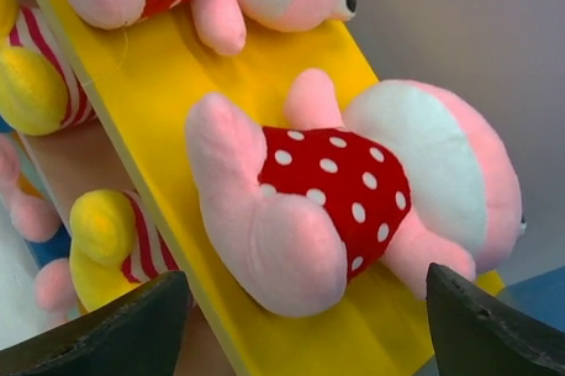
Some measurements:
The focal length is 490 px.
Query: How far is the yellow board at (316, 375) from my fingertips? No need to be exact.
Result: 106 millimetres
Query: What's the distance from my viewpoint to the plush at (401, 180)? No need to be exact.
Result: 231 millimetres
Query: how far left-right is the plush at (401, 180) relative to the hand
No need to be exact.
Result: 43 millimetres right
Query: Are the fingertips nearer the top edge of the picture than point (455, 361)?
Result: yes
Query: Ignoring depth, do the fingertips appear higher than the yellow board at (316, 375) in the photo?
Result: yes
